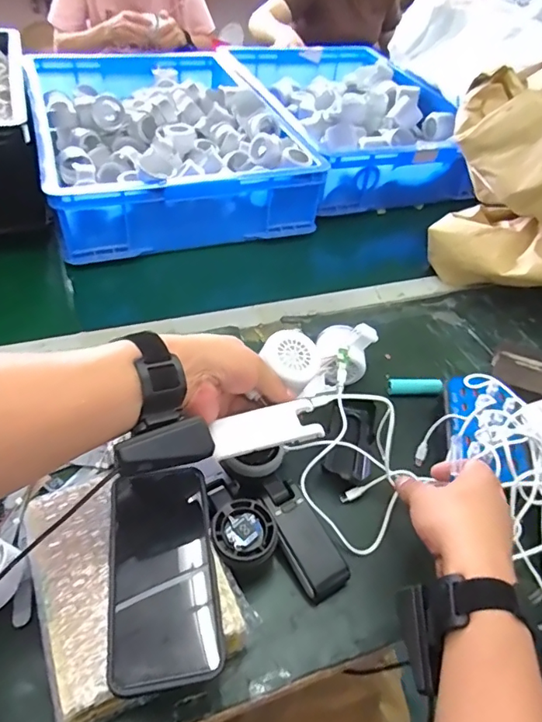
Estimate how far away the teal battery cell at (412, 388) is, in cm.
61.2
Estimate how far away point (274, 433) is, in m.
0.443
